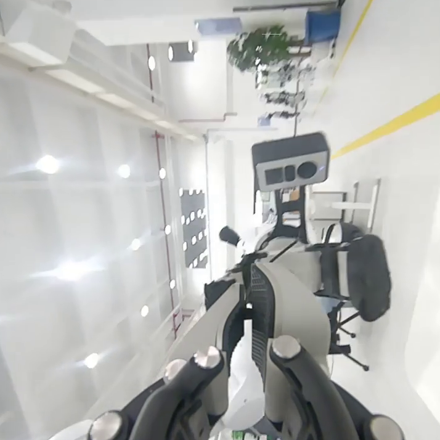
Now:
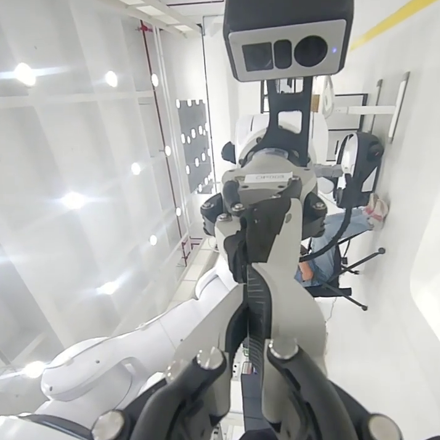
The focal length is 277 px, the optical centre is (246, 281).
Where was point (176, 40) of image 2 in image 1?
[184, 145]
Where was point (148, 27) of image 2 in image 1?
[161, 135]
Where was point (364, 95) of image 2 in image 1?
[343, 194]
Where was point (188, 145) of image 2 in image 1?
[187, 226]
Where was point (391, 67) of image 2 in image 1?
[364, 174]
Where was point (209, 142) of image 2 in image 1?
[207, 224]
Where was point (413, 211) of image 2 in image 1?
[397, 291]
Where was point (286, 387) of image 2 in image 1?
on the gripper
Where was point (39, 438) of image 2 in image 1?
out of view
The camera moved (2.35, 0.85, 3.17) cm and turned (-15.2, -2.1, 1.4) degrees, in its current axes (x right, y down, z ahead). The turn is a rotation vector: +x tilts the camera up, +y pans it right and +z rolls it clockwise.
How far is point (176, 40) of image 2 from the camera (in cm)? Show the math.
Match in image 1: (184, 145)
Lens distortion: small
Without the rotation = (184, 145) rotated by (15.2, 2.1, -1.4) degrees = (179, 41)
Disparity in x = 179 - 176 = 3 px, too small to triangulate
Depth by eye ~ 605.0 cm
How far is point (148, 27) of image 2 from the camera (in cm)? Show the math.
Match in image 1: (161, 135)
Lens distortion: small
Without the rotation = (161, 135) rotated by (15.2, 2.1, -1.4) degrees = (151, 28)
Disparity in x = 151 - 148 = 3 px, too small to triangulate
Depth by eye ~ 585.7 cm
